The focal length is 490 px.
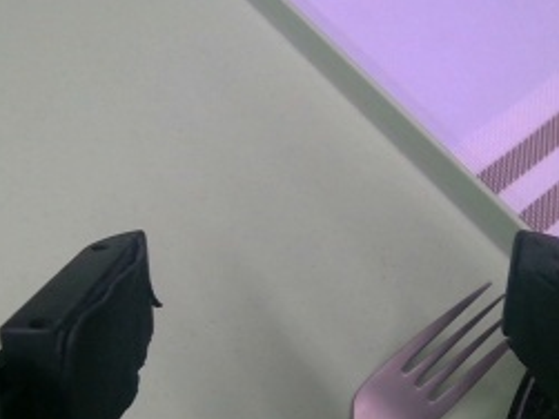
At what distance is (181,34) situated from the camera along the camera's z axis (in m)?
0.237

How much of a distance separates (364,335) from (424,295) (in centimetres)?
2.7

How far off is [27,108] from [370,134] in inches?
5.93

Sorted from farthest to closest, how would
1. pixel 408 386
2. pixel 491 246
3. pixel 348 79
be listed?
pixel 348 79 → pixel 491 246 → pixel 408 386

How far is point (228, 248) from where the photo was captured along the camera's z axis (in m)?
0.185

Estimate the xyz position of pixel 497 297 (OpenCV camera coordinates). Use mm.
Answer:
(80, 32, 175)

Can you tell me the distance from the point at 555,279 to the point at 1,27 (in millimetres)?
261

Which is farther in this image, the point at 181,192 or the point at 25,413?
the point at 181,192

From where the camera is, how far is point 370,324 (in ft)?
0.561

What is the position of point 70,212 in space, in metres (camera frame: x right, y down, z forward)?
(-0.082, 0.001, 0.191)

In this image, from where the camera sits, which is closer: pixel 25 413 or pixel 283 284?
pixel 25 413

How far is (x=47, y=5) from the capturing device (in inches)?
9.69

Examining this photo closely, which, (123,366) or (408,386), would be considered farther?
(408,386)

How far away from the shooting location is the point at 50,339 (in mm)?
63

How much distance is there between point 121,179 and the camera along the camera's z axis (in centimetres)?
19.9

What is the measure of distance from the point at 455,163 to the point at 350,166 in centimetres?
4.1

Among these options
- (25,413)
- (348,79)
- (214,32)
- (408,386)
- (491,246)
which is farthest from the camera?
(214,32)

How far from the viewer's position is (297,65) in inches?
8.96

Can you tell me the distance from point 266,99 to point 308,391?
0.125 metres

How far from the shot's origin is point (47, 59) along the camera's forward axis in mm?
229

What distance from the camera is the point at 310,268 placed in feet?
0.594

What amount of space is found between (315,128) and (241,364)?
104 mm

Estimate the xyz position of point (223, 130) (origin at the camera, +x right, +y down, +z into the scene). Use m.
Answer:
(-0.024, -0.034, 0.211)
